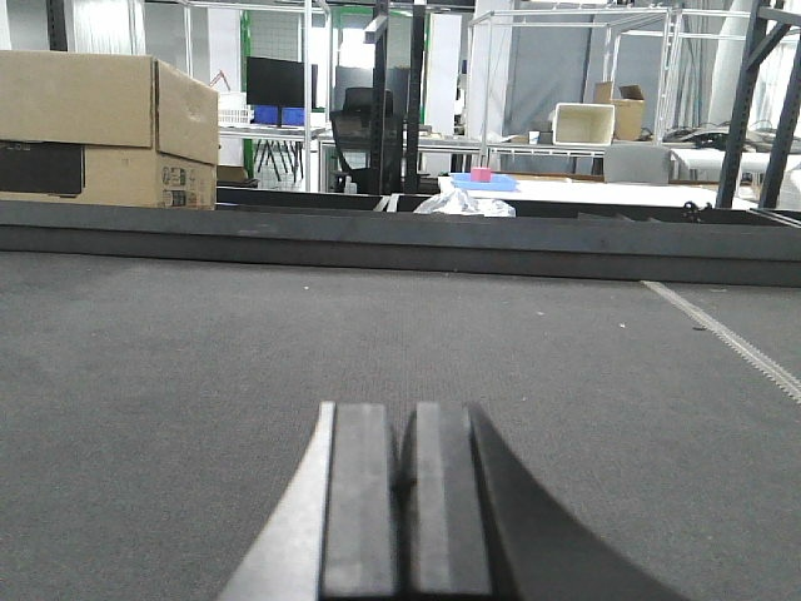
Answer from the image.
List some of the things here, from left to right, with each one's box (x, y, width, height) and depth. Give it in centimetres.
brown cardboard box: [0, 51, 219, 157], 89.4 cm
white plastic bag: [414, 188, 102, 29], 159.6 cm

